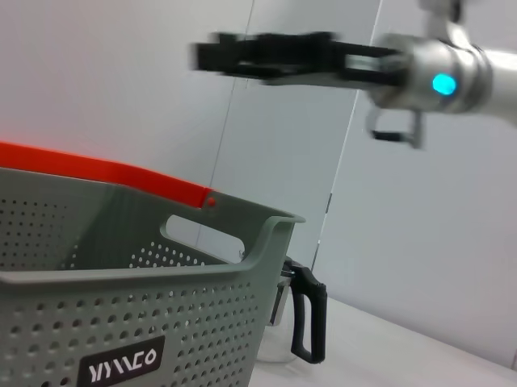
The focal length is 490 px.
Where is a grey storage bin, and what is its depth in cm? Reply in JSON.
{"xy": [110, 302], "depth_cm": 25.9}
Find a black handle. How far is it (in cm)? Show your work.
Position in the image: (304, 284)
Opposite edges: (305, 266), (312, 363)
Span in the image = √((312 − 305)² + (363 − 266)²) = 97 px
Physical span ≈ 11.0 cm
Distance = focal length × physical span / span in the image = 490 × 11.0 / 97 = 55.6 cm
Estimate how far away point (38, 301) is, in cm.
22.7
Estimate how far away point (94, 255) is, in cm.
52.8
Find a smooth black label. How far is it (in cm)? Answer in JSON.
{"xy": [107, 368], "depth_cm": 26.8}
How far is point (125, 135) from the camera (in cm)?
55.8
